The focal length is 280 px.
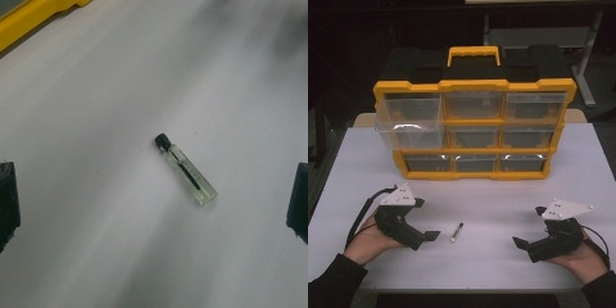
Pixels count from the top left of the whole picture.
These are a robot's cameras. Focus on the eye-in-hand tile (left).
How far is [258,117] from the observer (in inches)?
8.61

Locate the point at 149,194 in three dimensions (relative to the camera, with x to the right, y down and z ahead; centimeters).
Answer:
(-0.3, 2.4, 16.9)

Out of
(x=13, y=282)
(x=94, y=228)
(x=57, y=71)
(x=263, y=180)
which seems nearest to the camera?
(x=13, y=282)

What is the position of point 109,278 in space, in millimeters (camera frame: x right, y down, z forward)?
(-23, 63, 139)

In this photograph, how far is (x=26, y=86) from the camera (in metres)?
0.198

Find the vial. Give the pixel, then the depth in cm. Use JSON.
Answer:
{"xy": [185, 169], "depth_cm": 17.8}

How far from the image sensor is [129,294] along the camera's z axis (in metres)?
0.137

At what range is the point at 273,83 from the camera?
24.3 centimetres

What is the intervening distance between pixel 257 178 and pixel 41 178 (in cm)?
13.7

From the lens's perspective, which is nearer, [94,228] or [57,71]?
[94,228]

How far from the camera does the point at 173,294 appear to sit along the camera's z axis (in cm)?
14.1

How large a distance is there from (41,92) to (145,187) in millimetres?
104

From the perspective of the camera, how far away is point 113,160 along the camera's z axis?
177mm

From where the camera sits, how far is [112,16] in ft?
0.862

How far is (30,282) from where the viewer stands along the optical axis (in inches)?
5.17

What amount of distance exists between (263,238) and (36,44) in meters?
0.222

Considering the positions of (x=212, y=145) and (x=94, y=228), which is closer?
(x=94, y=228)

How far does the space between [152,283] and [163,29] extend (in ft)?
0.722
